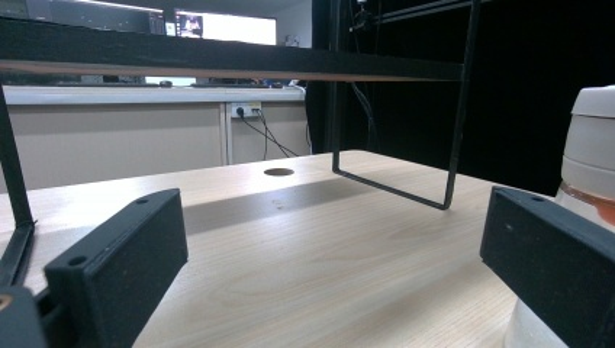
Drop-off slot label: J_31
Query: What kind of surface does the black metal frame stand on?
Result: A light wood-grain tabletop
Query: Estimate the camera's range to the jar at column 591, row 166. Answer in a sentence.
Result: I'd say 14.7 cm.
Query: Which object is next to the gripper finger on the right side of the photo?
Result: A white container with an orange band is next to the right gripper finger.
Query: Depth reading at pixel column 527, row 287? Tell me briefly.
Result: Estimated at 8.2 cm.
Query: What is the true 3D distance from pixel column 247, row 113 to the jar at column 591, row 166? Tell me briefly.
Result: 169.5 cm or so.
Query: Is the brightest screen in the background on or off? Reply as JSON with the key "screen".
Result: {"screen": "on"}
Query: Tell me how far it is between pixel column 527, row 287 and pixel column 538, row 129. Tell me briefly.
Result: Estimated: 111.4 cm.
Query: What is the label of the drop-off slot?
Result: J_31
